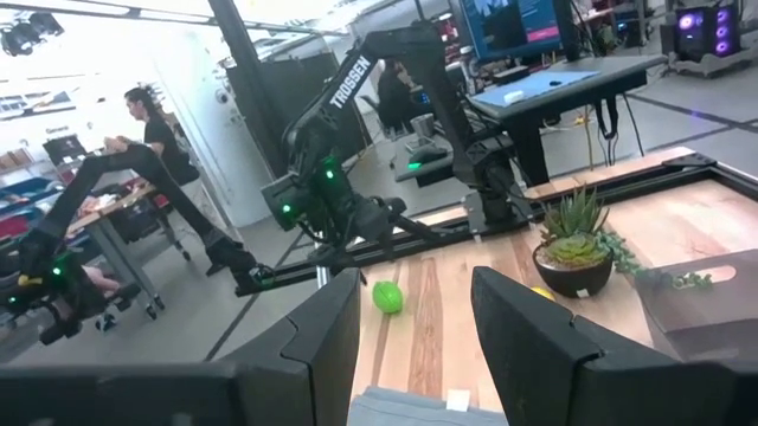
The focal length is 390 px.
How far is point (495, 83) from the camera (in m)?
1.545
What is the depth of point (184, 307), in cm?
322.7
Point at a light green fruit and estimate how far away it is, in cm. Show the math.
Position in the image: (387, 294)
Opposite edges: (372, 297), (402, 297)
Size in pixels = 402 - 372 = 30 px
Actual size ≈ 5.0 cm
Distance from the camera = focal length × actual size / size in pixels = 390 × 5.0 / 30 = 65.0 cm
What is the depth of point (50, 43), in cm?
347.1
